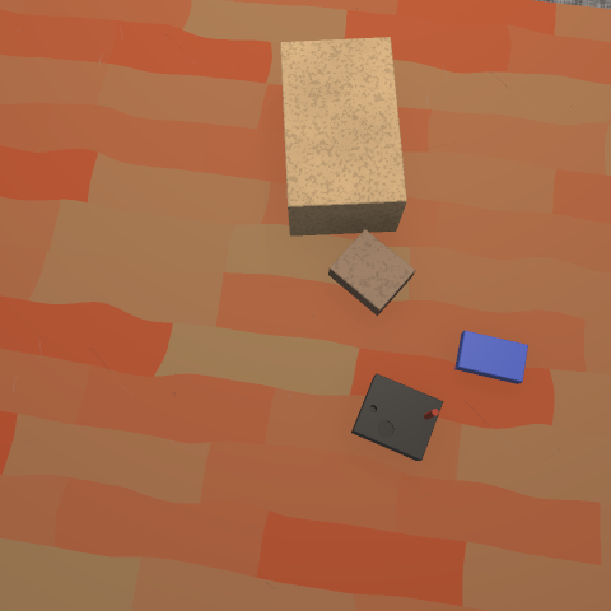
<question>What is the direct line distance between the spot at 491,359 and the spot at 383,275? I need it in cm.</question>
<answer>12.6 cm</answer>
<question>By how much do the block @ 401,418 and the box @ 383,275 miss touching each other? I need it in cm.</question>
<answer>6.0 cm</answer>
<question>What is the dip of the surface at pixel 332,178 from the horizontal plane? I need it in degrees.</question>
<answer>0°</answer>
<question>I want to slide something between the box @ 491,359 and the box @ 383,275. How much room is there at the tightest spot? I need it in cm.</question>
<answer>7.1 cm</answer>
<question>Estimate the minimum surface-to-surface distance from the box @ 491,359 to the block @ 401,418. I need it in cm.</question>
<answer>3.7 cm</answer>
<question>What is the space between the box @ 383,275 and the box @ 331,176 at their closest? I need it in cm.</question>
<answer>0.5 cm</answer>
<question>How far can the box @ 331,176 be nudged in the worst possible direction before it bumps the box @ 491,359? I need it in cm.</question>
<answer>12.0 cm</answer>
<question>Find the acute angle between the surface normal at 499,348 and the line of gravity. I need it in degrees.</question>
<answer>0°</answer>
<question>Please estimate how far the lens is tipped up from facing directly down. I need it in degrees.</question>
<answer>15°</answer>
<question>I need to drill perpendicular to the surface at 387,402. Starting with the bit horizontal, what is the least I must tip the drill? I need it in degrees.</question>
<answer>90°</answer>
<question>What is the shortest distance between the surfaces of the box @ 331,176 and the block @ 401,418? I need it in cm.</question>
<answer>14.5 cm</answer>
